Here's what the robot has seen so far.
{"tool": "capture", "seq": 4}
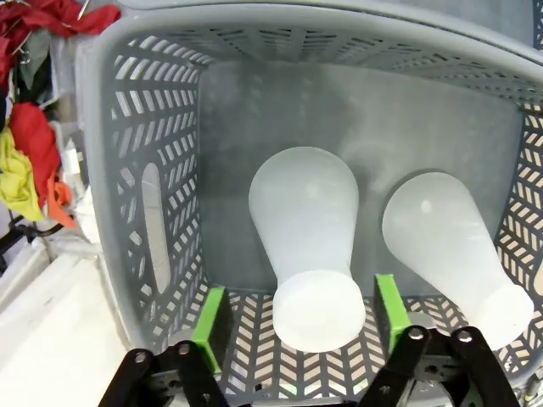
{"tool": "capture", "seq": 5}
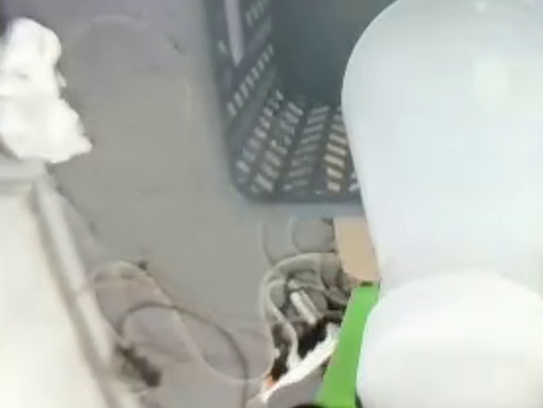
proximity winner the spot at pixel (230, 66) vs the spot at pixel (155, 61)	The spot at pixel (230, 66).
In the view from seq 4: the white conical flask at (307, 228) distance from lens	15.6 centimeters.
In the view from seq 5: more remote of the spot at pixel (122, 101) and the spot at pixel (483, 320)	The spot at pixel (122, 101).
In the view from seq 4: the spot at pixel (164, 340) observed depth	18.4 centimeters.
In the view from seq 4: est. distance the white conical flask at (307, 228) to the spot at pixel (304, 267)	3.3 centimeters.
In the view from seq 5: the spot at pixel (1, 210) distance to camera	166.1 centimeters.
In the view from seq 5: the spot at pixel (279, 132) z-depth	44.0 centimeters.
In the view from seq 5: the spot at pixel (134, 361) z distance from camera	199.0 centimeters.
